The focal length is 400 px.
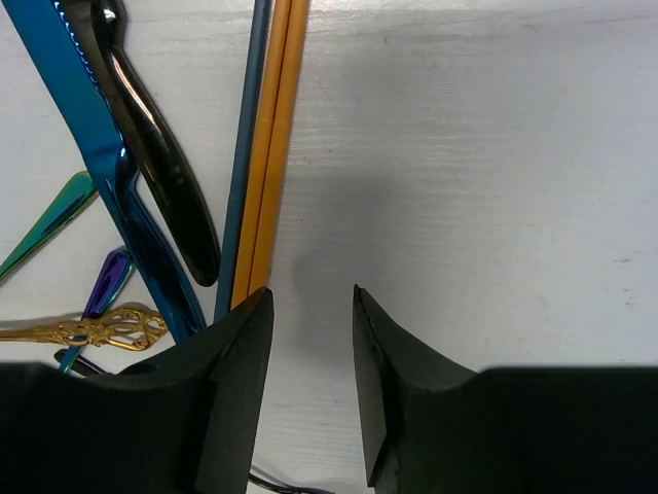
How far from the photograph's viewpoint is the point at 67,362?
0.687 feet

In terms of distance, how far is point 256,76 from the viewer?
138 mm

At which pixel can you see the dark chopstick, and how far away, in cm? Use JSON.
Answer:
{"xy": [247, 154], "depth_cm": 15.1}

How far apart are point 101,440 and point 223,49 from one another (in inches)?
5.04

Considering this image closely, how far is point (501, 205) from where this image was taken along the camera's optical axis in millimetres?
151

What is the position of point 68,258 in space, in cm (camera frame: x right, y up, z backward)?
(-11.9, -0.3, -18.1)

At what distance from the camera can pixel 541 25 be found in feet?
0.404

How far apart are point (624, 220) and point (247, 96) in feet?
0.479

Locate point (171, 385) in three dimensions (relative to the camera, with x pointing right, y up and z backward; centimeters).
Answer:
(-2.4, -2.0, -6.1)

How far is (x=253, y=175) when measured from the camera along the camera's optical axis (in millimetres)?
153

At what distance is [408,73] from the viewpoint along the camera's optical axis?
0.133 m

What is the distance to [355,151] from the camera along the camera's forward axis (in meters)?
0.147

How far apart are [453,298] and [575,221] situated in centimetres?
5.5

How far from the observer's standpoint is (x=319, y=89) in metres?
0.138

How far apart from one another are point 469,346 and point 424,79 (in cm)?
11.6

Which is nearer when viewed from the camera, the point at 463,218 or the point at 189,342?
the point at 189,342

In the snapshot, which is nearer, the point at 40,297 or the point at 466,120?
the point at 466,120

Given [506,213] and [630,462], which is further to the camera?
[506,213]

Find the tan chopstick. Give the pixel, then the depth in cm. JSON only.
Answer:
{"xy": [280, 154], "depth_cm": 14.9}
